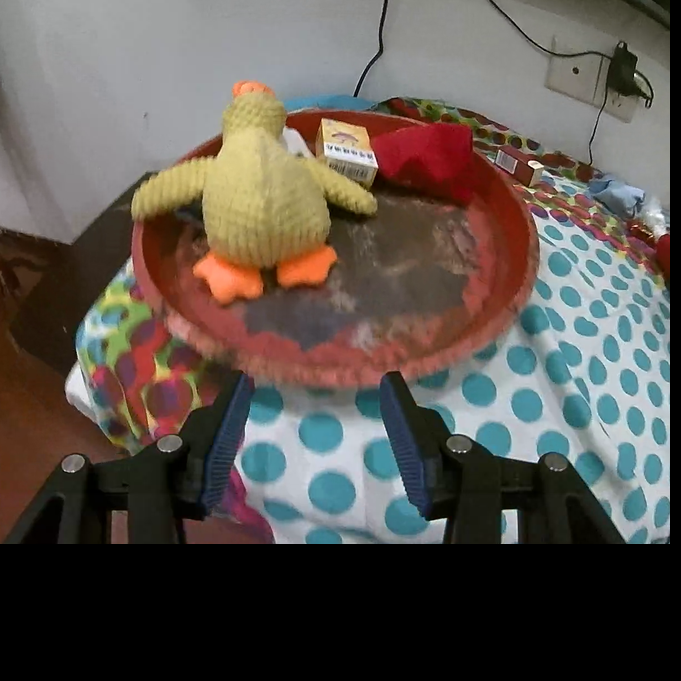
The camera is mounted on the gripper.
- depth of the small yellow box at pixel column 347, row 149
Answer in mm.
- 301mm
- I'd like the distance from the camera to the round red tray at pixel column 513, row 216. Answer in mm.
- 261mm
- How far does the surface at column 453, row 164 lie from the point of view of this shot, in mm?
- 276mm
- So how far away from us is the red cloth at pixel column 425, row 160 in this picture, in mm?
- 283mm
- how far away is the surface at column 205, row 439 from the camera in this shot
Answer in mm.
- 74mm
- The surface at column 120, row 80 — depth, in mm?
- 538mm
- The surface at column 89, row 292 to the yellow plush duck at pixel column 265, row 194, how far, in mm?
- 411mm
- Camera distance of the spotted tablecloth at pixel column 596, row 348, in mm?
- 207mm
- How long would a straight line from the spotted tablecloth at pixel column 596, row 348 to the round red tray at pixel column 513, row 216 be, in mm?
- 132mm
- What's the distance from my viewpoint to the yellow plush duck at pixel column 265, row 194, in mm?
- 205mm
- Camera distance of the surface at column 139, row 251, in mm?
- 214mm
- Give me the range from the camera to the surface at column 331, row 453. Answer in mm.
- 163mm
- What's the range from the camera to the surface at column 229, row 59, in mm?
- 482mm
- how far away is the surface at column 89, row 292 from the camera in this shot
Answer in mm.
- 427mm
